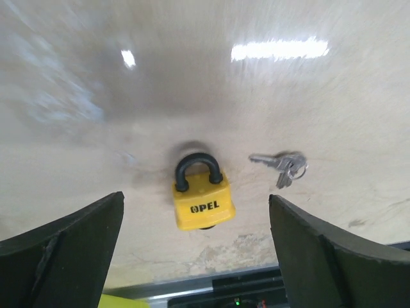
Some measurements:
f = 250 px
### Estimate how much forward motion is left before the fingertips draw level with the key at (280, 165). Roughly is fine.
51 mm

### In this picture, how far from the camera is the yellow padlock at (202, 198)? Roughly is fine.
187 mm

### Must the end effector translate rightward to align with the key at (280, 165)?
yep

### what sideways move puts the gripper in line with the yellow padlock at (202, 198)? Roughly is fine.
4 mm right

